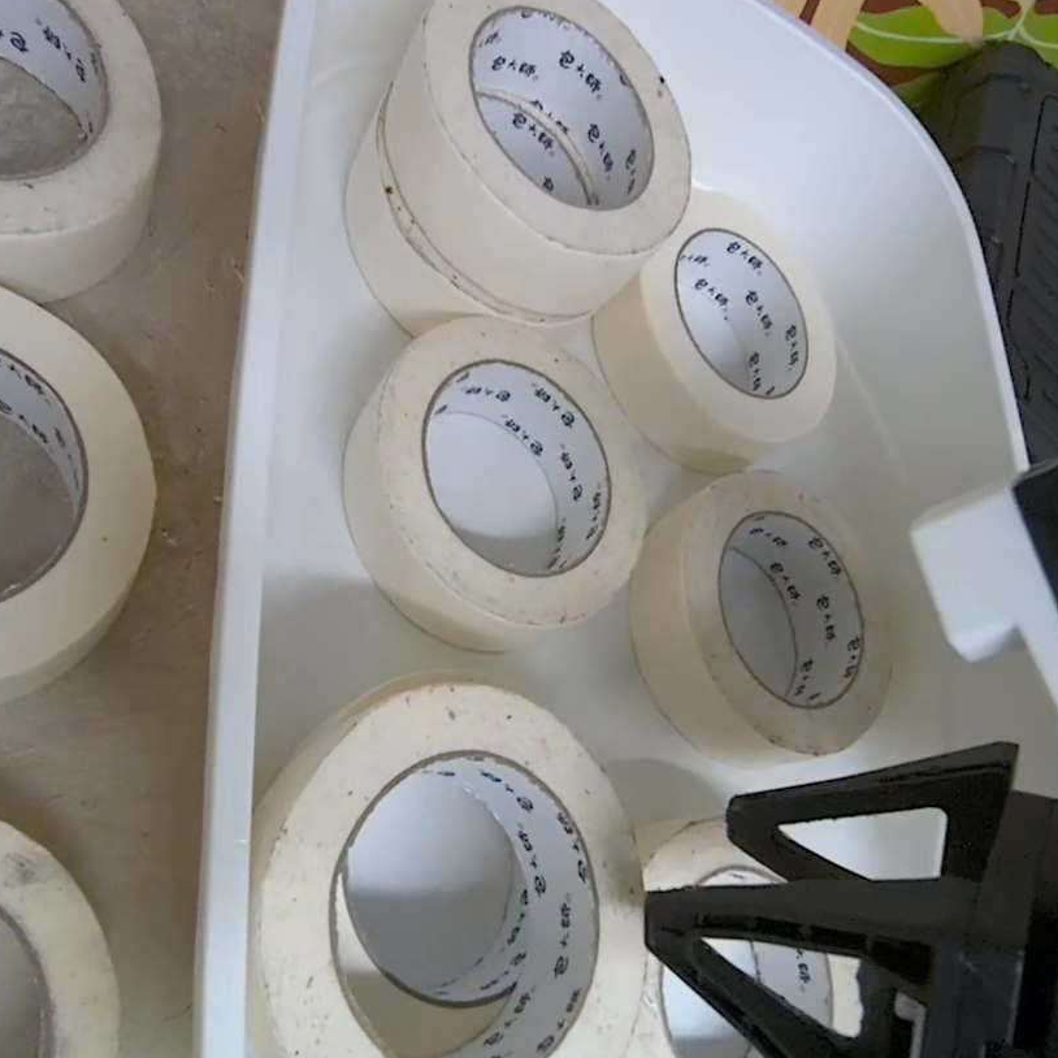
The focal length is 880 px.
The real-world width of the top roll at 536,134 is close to 0.108 meters.
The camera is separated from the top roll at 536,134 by 0.371 meters.
